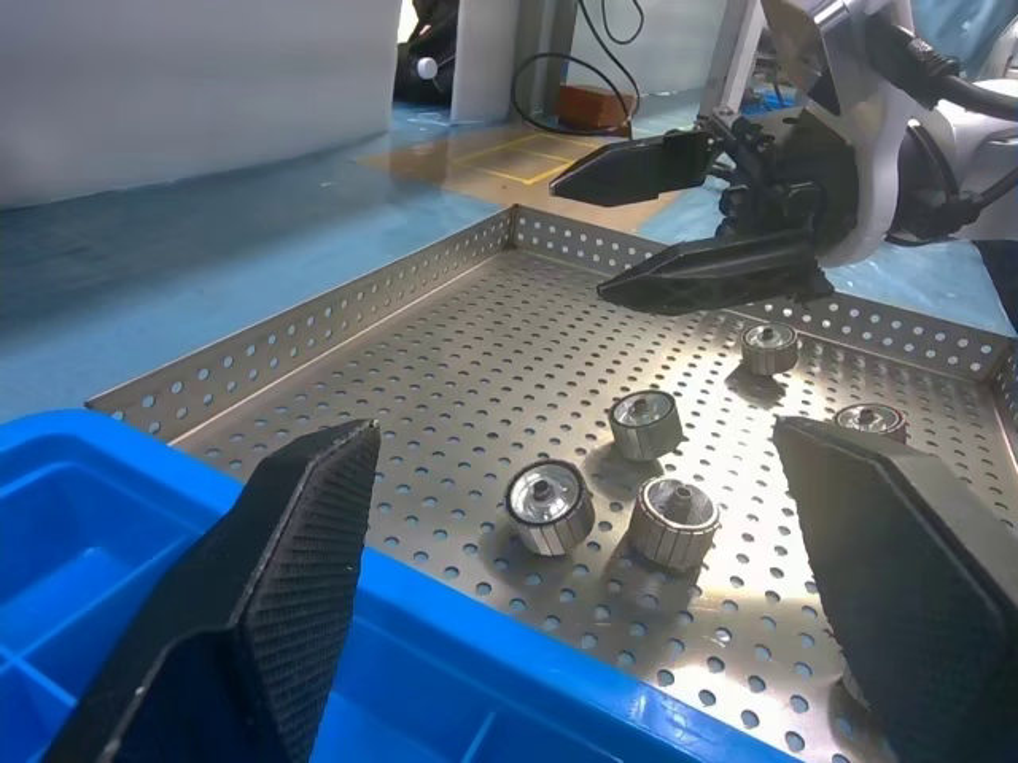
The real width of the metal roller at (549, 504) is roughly 3.5 centimetres.
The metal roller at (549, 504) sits 27.2 centimetres from the camera.
